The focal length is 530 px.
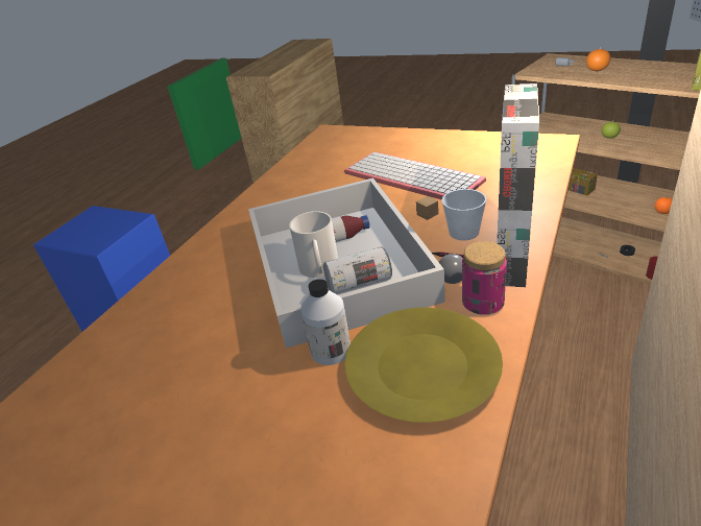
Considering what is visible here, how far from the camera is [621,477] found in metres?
1.51

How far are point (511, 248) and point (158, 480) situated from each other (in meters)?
0.67

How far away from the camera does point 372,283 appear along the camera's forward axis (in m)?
1.01

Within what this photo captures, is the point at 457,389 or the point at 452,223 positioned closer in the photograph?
the point at 457,389

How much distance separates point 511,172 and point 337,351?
402mm

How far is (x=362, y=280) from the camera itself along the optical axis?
996 mm

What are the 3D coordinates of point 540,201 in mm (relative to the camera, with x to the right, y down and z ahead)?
(433, -139, 1210)

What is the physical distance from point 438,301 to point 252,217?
0.46m

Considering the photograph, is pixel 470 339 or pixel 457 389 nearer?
pixel 457 389

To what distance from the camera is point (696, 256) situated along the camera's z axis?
3.430 ft

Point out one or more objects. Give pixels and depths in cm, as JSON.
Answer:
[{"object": "box", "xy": [517, 177], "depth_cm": 85.4}, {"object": "jar", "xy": [484, 278], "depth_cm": 87.6}, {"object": "keyboard", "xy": [413, 175], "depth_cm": 135.9}, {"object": "can", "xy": [358, 270], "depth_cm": 98.9}]

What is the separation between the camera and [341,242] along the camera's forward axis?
3.842ft

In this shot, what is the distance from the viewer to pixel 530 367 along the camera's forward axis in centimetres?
187.2

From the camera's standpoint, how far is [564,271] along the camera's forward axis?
2.28m

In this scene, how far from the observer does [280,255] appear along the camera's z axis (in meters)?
1.16

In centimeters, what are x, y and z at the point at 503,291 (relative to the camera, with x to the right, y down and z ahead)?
(26.2, 4.9, 91.0)

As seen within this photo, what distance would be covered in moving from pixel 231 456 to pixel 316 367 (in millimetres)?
196

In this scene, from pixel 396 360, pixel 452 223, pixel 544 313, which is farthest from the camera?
pixel 544 313
